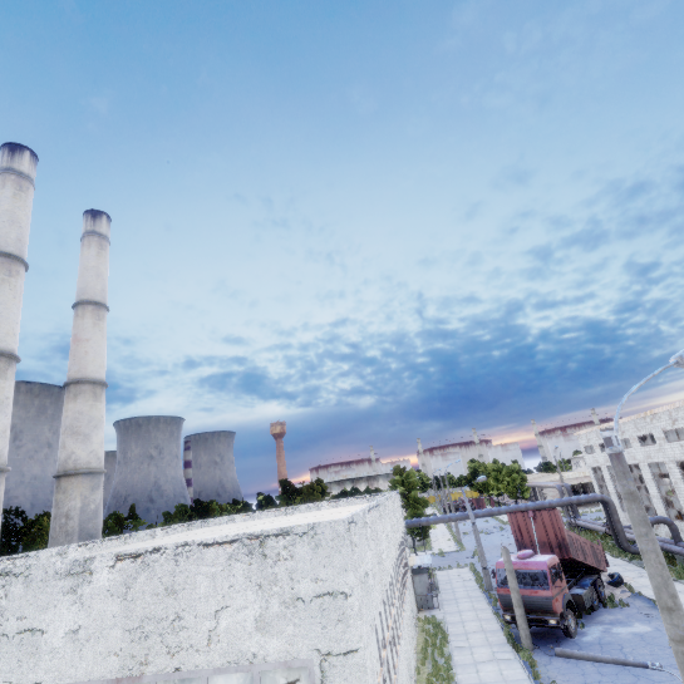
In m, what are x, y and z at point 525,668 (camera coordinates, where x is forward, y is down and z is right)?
(17.40, 14.47, 8.10)

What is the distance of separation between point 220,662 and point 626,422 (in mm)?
44405

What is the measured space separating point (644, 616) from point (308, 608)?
22.4 metres

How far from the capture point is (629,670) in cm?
1622

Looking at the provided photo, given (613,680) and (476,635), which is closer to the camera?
(613,680)

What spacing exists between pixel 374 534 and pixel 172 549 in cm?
686

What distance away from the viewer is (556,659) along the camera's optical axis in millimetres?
18040

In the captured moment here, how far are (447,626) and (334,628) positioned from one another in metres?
19.5

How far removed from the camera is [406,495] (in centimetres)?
4020

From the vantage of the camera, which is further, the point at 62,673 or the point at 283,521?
the point at 283,521

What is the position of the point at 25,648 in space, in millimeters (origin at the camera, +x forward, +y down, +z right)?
(10115, 7868, -8095)

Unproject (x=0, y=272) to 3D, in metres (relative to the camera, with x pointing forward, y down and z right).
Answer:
(23.41, -3.93, -19.79)

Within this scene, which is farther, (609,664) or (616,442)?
(609,664)

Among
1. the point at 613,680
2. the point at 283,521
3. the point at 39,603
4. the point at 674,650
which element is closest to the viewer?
the point at 674,650

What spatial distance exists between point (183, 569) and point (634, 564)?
3564 cm

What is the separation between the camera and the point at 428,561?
2813cm

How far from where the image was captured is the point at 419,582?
92.0ft

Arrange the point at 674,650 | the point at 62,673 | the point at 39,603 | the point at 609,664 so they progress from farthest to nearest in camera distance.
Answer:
the point at 609,664 > the point at 39,603 > the point at 62,673 > the point at 674,650

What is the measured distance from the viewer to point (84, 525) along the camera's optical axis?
2491cm

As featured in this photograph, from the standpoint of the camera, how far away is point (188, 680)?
14.0 meters

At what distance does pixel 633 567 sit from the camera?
30.0 m

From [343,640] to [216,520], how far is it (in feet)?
101

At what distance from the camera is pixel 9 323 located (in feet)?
75.1
